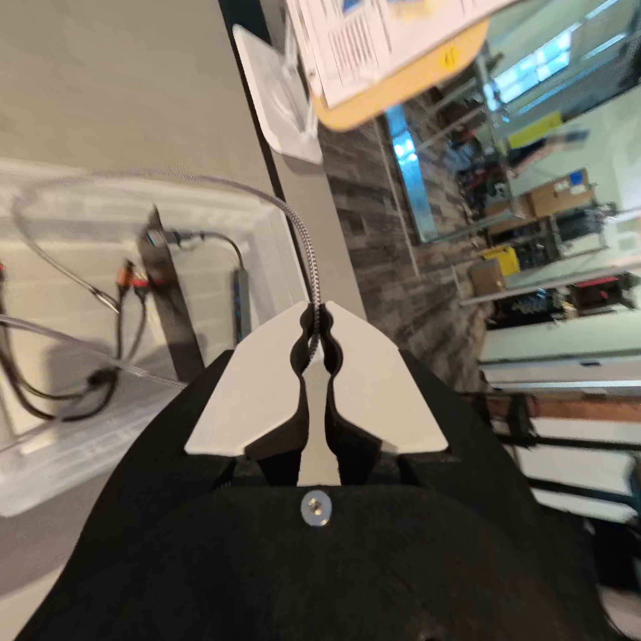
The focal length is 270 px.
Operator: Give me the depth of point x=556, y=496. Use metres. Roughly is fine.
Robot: The depth is 3.91 metres.
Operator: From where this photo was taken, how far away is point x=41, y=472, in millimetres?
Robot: 194 millimetres from the camera.
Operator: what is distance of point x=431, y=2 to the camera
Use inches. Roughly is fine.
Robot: I'd estimate 13 inches.
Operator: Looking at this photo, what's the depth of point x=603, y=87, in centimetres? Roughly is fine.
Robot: 456 centimetres, roughly.
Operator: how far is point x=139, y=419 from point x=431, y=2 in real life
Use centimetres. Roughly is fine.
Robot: I get 60 centimetres.
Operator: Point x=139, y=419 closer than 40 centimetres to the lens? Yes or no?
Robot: Yes
